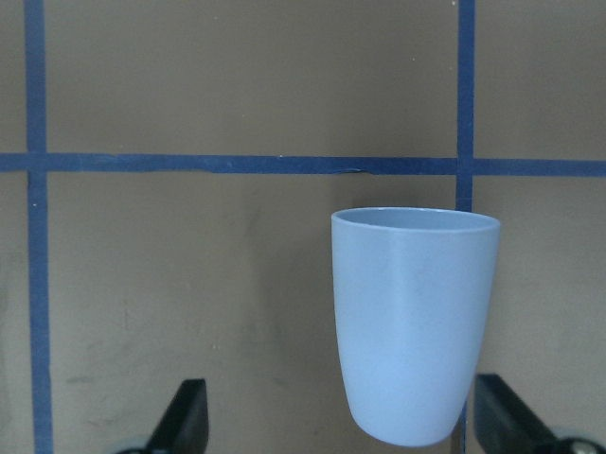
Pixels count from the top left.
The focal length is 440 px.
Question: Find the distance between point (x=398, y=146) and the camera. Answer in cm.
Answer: Around 24.7 cm.

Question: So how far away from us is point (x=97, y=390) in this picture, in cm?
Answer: The depth is 23.9 cm.

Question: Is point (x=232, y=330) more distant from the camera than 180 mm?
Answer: yes

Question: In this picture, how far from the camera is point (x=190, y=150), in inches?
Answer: Around 9.3 in.

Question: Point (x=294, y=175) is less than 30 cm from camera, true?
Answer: yes

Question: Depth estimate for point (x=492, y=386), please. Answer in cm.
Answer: About 13.4 cm.

